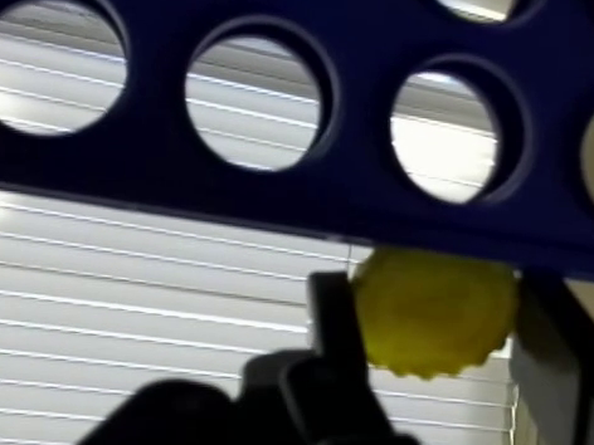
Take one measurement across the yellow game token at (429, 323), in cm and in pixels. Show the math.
Actual span ≈ 2.2 cm
Edge pixels: (421, 379), (440, 254)
Span in the image = √((440 - 421)² + (379 - 254)²) = 126 px
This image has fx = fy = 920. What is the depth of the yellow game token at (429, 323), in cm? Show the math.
Distance from the camera = focal length × actual span / span in the image = 920 × 2.2 / 126 = 16.1 cm
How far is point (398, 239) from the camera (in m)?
0.156
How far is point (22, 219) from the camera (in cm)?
69.1
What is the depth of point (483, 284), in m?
0.160
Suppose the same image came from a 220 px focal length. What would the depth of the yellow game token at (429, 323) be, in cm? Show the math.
Distance from the camera = focal length × actual span / span in the image = 220 × 2.2 / 126 = 3.8 cm
